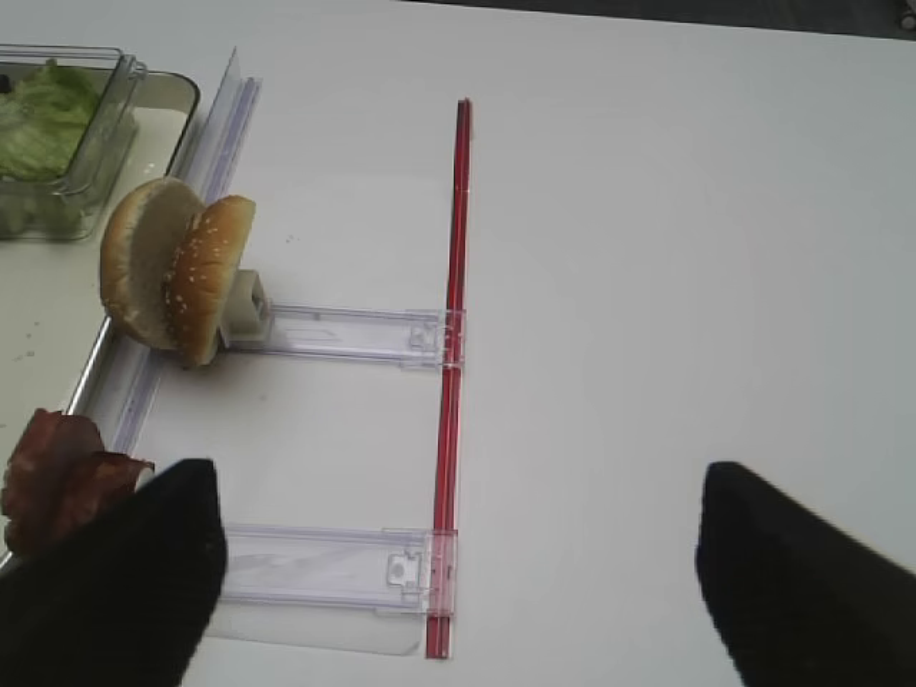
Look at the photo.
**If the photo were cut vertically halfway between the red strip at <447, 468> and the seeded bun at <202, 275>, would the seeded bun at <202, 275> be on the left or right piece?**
left

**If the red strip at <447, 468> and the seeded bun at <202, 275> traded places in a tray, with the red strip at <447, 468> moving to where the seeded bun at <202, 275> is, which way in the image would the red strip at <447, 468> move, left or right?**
left

